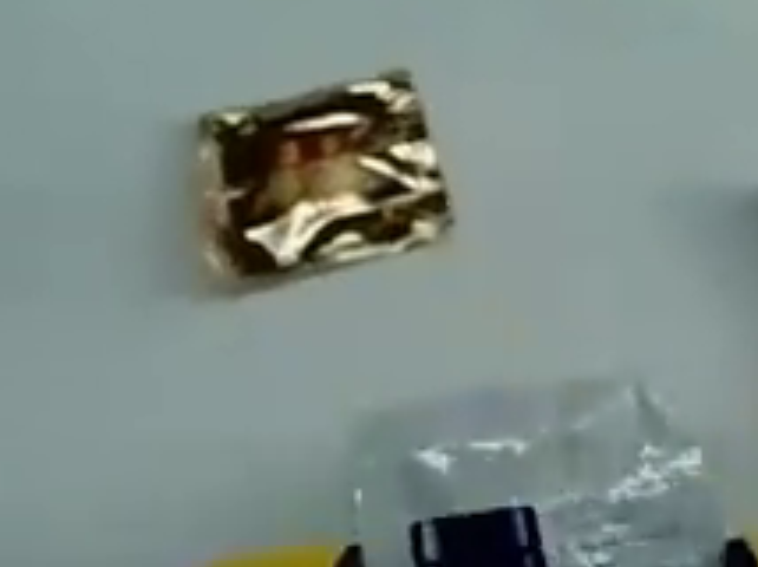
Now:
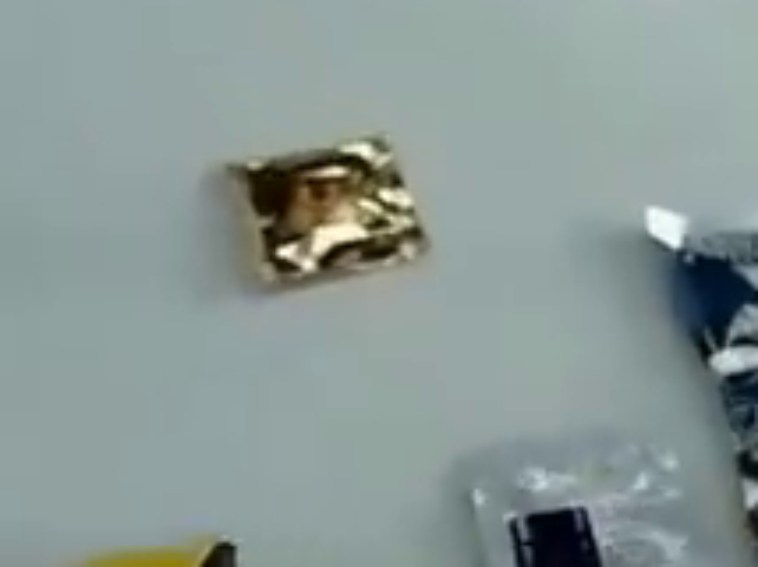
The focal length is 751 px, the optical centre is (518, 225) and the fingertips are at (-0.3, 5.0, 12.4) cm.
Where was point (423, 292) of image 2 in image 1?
[455, 277]
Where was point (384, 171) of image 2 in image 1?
[403, 118]
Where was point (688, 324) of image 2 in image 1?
out of view
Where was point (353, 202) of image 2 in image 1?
[355, 162]
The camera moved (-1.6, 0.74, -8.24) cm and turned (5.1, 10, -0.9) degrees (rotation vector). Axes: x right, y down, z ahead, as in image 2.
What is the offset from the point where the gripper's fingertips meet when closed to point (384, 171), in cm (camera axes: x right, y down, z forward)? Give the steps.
Match in image 1: (403, 118)
Lens distortion: small
With the camera's turn undone = (403, 118) rotated by (-5.1, -10, 0.9) degrees = (267, 180)
Parallax in x = 267 - 384 = -117 px
Pixels from centre = 267 - 518 = -251 px
Depth = (focal length × move right - pixels from centre × move ahead) / parallax = (751 × (-1.6) - (-251) × (-8.24)) / (-117) = (-1201.6 - 2068.24) / (-117) = -3269.84 / (-117) = 27.9 cm
Right of the camera = (x - centre x) × depth / focal length = (384 - 518) × 27.9 / 751 = -5.0 cm
Down from the camera = (y - centre y) × depth / focal length = (171 - 225) × 27.9 / 751 = -2.0 cm
Offset = (right, down, depth) - fingertips = (-5.0, -2.0, 27.9) - (-0.3, 5.0, 12.4) = (-4.7, -7.0, 15.5) cm
Is that point where the fingertips would close? no
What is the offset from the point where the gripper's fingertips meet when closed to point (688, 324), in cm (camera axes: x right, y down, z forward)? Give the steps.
Match in image 1: out of view, so can't triangulate
Depth by eye ≈ 25.4 cm
Right of the camera ≈ 5.9 cm
Down from the camera ≈ 3.4 cm
Offset = (right, down, depth) - fingertips = (5.9, 3.4, 25.4) - (-0.3, 5.0, 12.4) = (6.2, -1.6, 13.0) cm
Is that point where the fingertips would close? no
